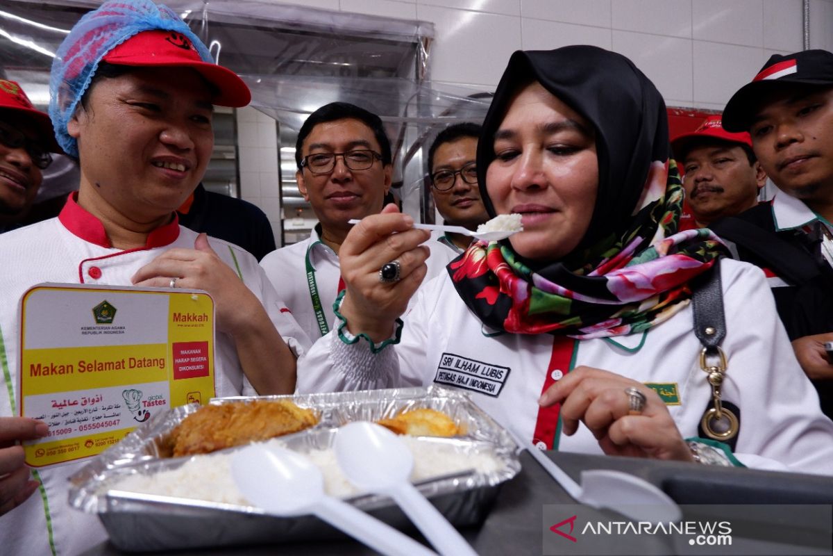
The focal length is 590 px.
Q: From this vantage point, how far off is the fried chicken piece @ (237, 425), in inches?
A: around 18.4 inches
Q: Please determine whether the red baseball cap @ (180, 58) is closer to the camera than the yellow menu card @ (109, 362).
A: no
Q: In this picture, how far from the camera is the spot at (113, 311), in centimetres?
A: around 56.6 centimetres
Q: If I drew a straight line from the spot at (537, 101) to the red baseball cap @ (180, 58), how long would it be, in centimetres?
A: around 41.4 centimetres
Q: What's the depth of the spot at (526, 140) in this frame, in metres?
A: around 0.698 metres
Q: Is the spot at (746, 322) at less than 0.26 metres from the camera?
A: no
